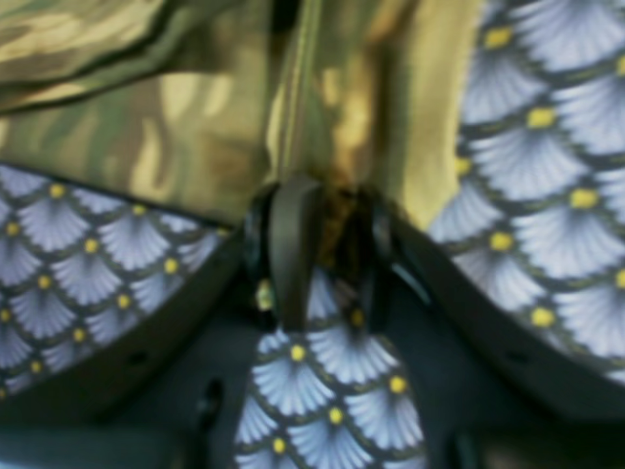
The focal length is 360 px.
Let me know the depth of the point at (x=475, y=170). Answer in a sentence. The point at (x=475, y=170) has a depth from the camera of 11.3 cm.
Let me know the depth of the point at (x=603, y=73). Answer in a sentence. The point at (x=603, y=73) has a depth from the camera of 10.1 cm.
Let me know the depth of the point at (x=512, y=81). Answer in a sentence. The point at (x=512, y=81) has a depth from the camera of 10.7 cm.
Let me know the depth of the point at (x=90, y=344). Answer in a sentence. The point at (x=90, y=344) has a depth from the camera of 15.8 cm.
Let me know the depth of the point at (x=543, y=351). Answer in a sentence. The point at (x=543, y=351) has a depth from the camera of 5.7 cm.
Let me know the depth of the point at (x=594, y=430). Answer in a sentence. The point at (x=594, y=430) has a depth from the camera of 3.9 cm.
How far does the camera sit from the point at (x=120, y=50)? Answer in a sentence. Along the camera's viewing axis, the point at (x=120, y=50) is 13.9 cm out.
